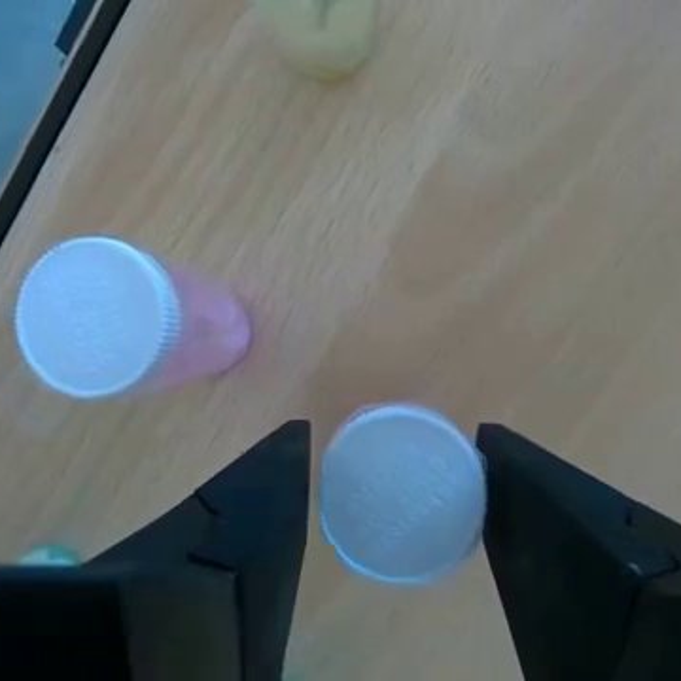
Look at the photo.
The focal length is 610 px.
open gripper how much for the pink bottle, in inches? I'd put it at 1.0 in.
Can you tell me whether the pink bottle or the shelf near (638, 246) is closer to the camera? Going with the pink bottle.
